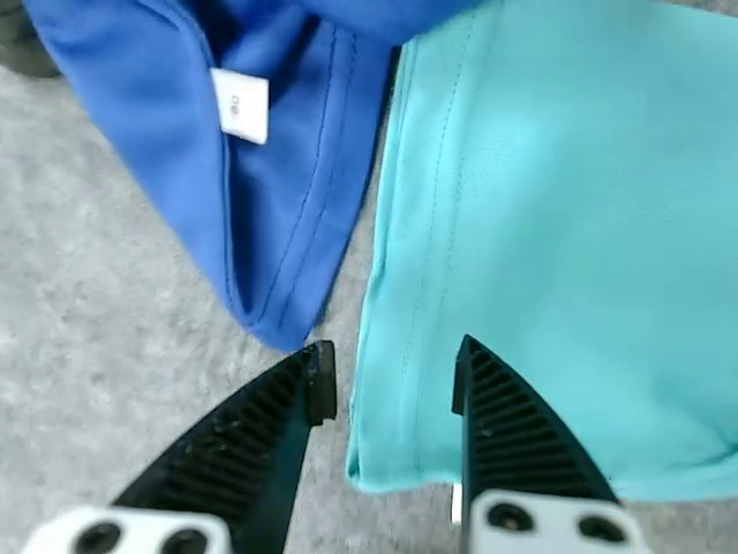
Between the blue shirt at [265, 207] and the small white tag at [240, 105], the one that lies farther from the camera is the blue shirt.
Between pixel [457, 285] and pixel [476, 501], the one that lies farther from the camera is pixel [457, 285].
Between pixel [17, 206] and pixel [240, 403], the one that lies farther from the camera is pixel [17, 206].
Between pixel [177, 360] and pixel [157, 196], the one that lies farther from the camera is pixel [177, 360].
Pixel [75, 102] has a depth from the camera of 15 centimetres.
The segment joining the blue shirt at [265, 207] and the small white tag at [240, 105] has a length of 3 centimetres.
